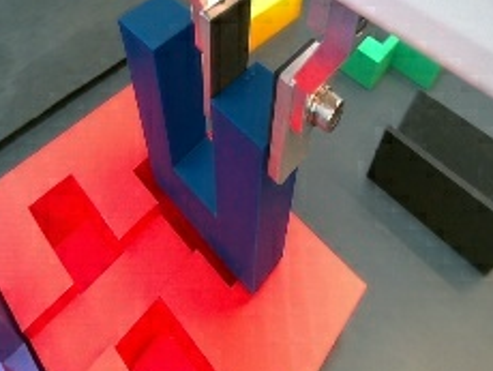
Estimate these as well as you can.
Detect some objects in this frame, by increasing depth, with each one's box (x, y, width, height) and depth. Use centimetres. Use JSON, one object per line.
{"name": "green block", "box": [341, 36, 58, 52], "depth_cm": 37.6}
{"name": "green block", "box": [392, 41, 50, 49], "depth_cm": 40.3}

